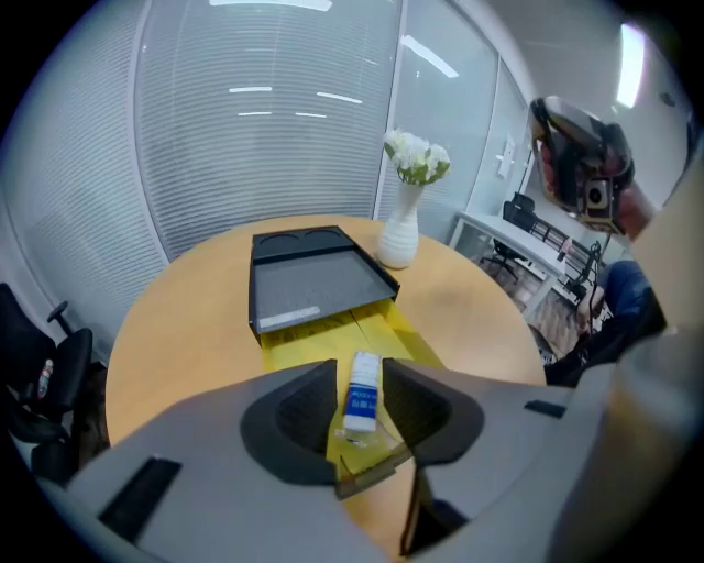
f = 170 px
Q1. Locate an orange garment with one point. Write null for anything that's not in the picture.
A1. null

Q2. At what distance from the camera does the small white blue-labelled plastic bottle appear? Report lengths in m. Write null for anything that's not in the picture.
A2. 0.153

